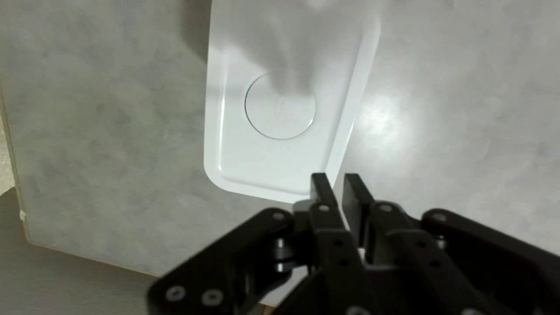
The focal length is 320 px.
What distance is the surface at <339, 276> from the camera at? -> 83 mm.
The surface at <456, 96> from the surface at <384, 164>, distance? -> 115 mm.
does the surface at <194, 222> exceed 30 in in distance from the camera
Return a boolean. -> False
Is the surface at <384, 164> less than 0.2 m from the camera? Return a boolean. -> False
